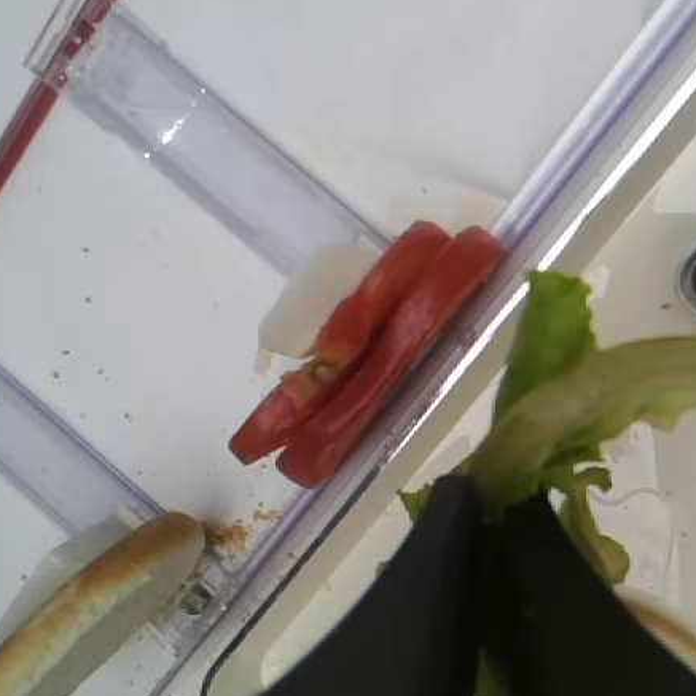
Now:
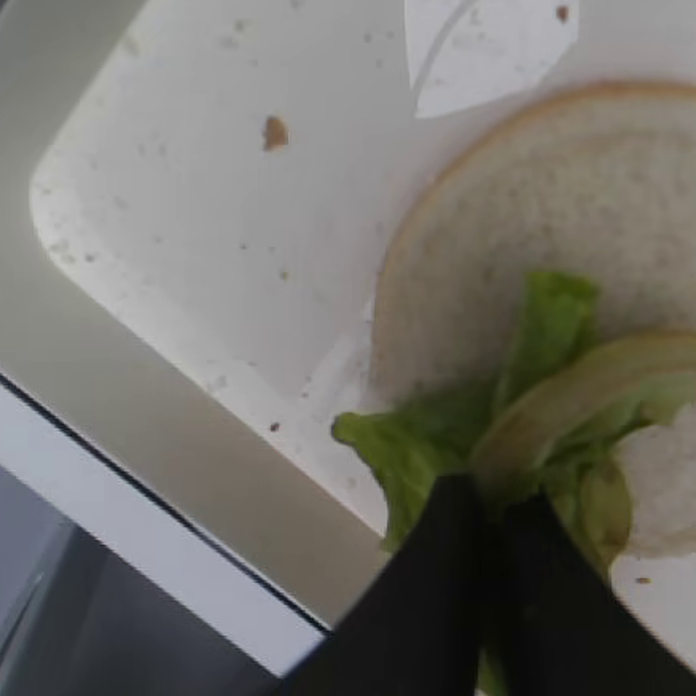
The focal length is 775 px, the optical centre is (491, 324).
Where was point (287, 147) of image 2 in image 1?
hidden
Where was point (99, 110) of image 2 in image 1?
[306, 619]
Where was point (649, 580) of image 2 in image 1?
out of view
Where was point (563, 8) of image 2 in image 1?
hidden
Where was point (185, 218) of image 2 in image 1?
hidden
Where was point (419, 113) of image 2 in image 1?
hidden
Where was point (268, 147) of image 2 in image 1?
hidden
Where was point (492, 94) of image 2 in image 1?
hidden
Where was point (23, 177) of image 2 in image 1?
[259, 658]
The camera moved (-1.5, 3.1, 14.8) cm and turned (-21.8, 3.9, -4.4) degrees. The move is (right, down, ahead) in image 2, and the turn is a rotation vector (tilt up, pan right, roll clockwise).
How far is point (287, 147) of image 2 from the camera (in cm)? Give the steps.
In image 1: hidden, so can't triangulate
Depth ≈ 15.3 cm
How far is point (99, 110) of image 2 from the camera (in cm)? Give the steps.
In image 1: (306, 619)
Lens distortion: small
Corrected for the turn = (306, 619) rotated by (21.8, -3.9, 4.4) degrees = (252, 298)
Disparity in y = 298 − 110 = 188 px
Pixels from centre = 298 − 324 = -26 px
Depth = (focal length × move down − pixels from centre × move ahead) ÷ disparity = (775 × 3.1 − (-26) × 14.8) ÷ 188 = (2402.5 − (-384.8)) ÷ 188 = 2787.3 ÷ 188 = 14.8 cm
